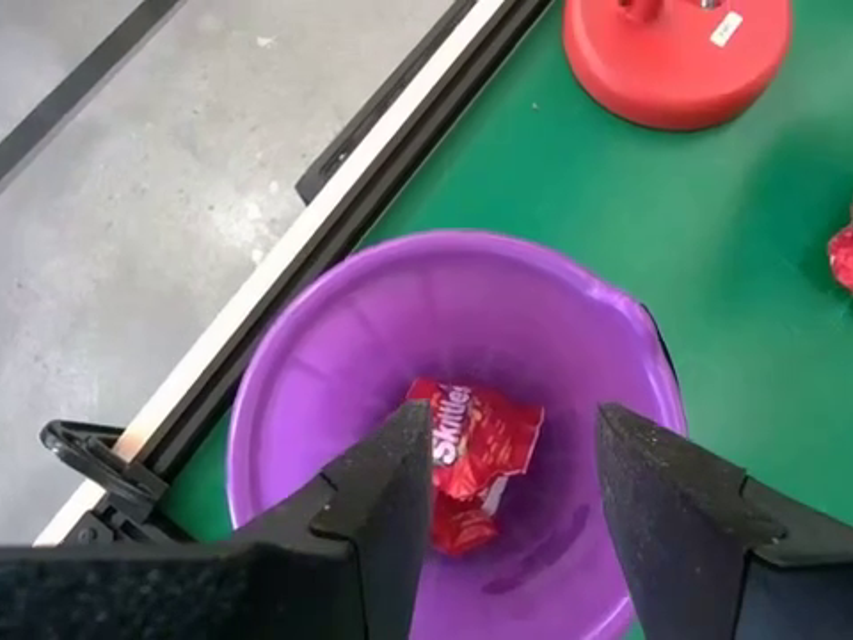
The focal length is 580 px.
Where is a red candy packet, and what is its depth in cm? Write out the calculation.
Pixel: (484, 427)
Edge pixels: (431, 538), (481, 388)
Size in pixels = √((481 − 431)² + (538 − 388)²) = 158 px
True size ≈ 8.2 cm
Distance from the camera = focal length × true size / size in pixels = 580 × 8.2 / 158 = 30.1 cm
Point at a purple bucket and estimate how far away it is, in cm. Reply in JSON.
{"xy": [455, 304], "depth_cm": 26.5}
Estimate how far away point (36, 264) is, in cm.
126.5
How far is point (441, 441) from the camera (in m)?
0.285
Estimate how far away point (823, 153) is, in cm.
37.7
